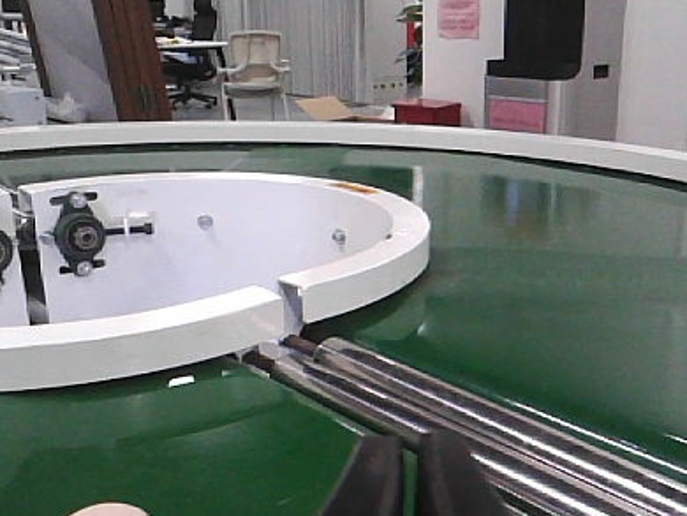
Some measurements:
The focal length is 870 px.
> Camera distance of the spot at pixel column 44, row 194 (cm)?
108.6 cm
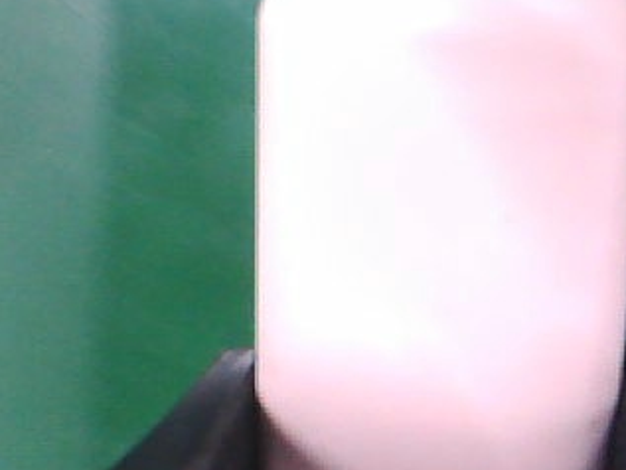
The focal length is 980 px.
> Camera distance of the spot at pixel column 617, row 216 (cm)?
9.8 cm
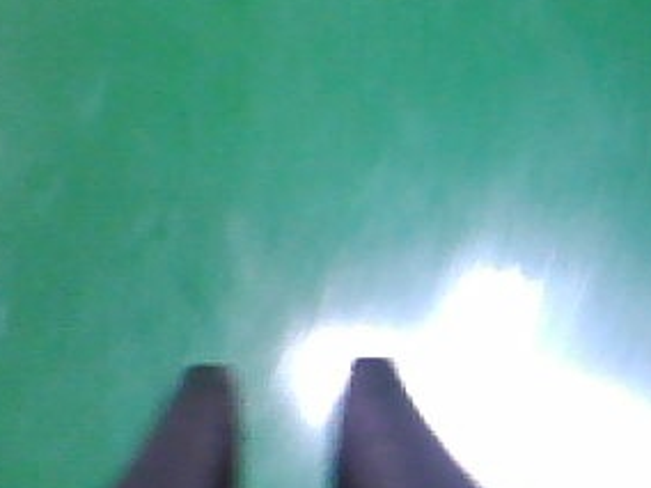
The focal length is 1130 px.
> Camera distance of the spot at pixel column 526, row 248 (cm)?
35.7 cm
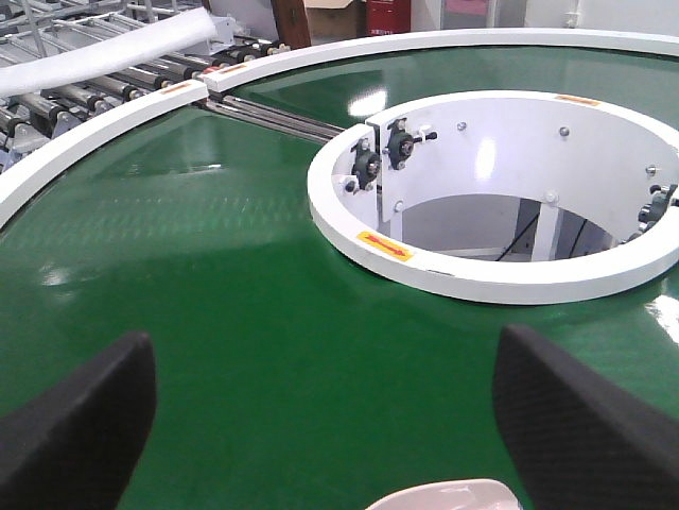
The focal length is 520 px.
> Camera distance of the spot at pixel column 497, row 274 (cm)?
60.1 cm
